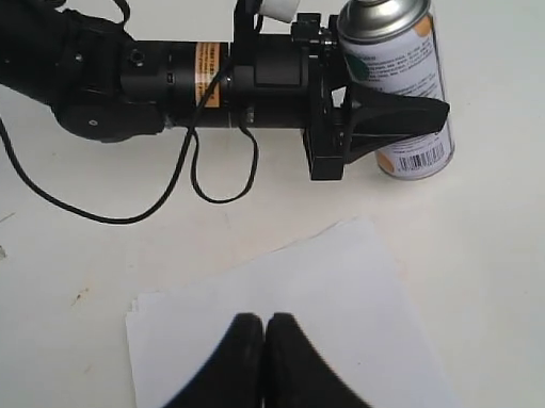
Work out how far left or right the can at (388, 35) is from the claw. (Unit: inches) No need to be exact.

Roughly 3 inches to the right for the can at (388, 35).

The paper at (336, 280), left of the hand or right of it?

Right, as far as I can tell.

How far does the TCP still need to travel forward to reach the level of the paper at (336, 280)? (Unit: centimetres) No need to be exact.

About 28 centimetres.

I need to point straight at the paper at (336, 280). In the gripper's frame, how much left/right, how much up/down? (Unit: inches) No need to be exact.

To line the gripper up with the paper at (336, 280) in its own frame, it should move 3 inches to the right and 4 inches down.

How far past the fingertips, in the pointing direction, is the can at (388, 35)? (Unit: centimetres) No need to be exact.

Around 23 centimetres forward.

